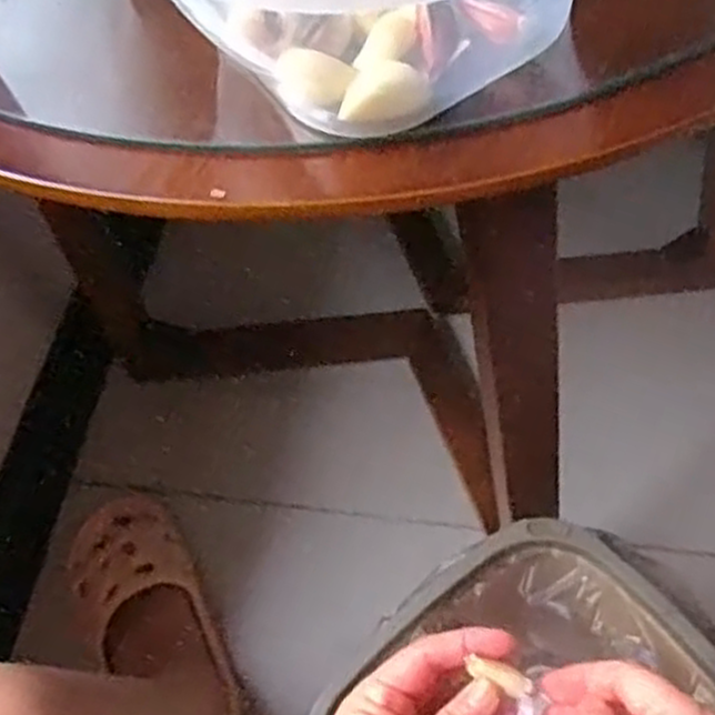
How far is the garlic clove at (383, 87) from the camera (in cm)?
26.6
